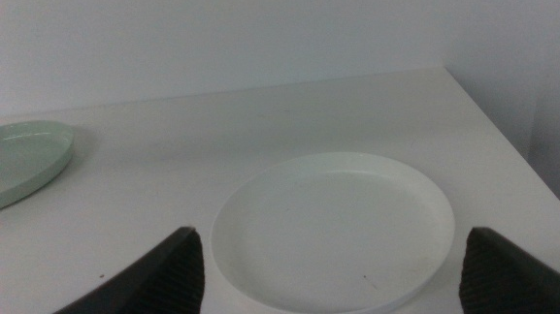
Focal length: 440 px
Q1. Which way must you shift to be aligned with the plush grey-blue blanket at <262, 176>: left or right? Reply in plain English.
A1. This photo doesn't show any plush grey-blue blanket.

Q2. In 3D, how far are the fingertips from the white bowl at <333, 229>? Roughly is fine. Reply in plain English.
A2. Estimated at 24 centimeters.

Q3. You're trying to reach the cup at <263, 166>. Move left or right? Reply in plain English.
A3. I can't see the cup here.

